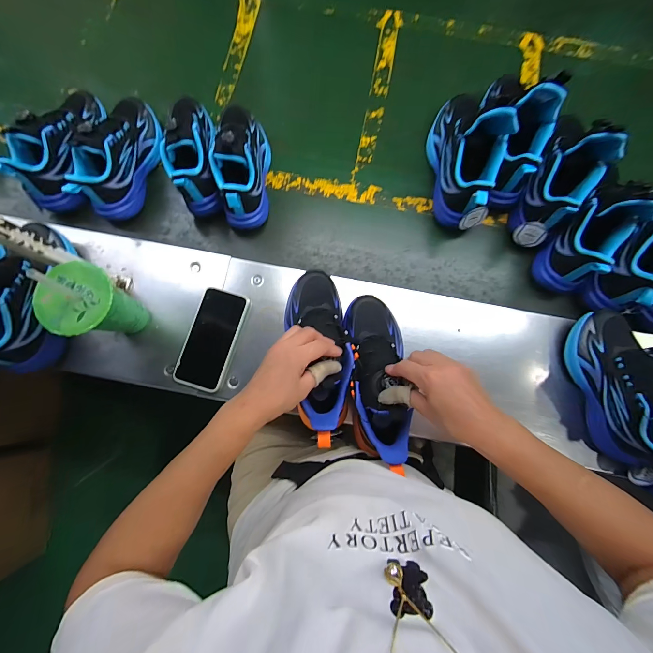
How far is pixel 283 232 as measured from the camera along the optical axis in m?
0.58

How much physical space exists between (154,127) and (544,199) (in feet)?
2.27

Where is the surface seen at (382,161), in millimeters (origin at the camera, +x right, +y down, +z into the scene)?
(108, -317, 600)

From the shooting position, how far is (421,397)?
352 mm

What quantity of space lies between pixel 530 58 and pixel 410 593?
937 mm

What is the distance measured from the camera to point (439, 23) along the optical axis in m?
0.67

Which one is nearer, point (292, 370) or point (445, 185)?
point (292, 370)

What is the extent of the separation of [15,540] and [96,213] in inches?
43.12

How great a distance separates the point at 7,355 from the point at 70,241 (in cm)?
20.6

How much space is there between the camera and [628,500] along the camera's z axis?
0.29m

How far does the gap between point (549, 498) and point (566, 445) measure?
0.870 feet

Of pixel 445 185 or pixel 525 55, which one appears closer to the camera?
pixel 445 185

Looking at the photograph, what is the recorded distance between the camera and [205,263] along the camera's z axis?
0.54 meters

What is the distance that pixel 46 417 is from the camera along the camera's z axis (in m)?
1.03

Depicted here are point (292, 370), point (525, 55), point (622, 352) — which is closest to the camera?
point (292, 370)

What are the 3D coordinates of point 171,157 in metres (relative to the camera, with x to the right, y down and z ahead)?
(-0.249, -0.271, 0.501)

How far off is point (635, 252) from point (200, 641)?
69.4 cm

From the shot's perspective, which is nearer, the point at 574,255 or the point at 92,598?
the point at 92,598

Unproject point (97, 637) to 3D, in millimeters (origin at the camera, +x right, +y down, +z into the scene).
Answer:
(-155, 211, 211)

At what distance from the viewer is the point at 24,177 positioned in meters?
0.50

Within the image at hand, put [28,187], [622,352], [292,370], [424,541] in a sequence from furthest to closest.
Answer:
[28,187] > [622,352] > [292,370] > [424,541]

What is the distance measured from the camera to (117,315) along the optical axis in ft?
1.40

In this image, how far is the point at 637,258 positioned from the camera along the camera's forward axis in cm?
47.6
